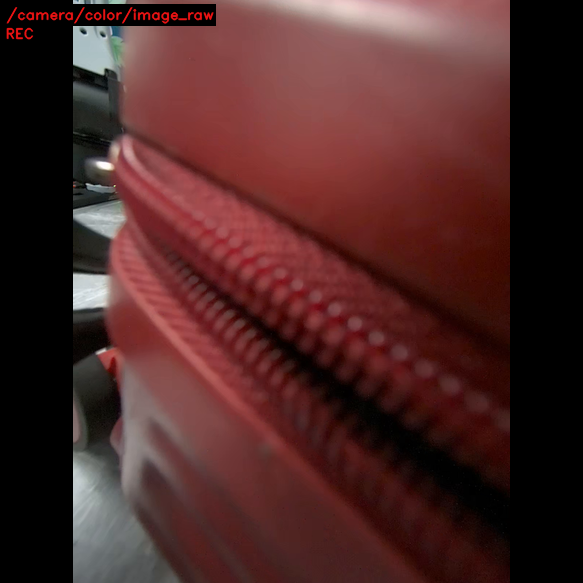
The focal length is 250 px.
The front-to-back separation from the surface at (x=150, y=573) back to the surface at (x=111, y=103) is two hundred thirty-four millimetres.
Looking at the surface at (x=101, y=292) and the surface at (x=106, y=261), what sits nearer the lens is the surface at (x=106, y=261).
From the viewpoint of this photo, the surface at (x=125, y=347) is fifty-one millimetres away.
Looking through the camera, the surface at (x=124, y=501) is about one hundred fifteen millimetres away.
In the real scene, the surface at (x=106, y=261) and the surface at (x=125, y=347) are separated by twenty-seven millimetres, point to point.
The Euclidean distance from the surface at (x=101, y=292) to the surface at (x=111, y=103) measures two hundred ninety millimetres.
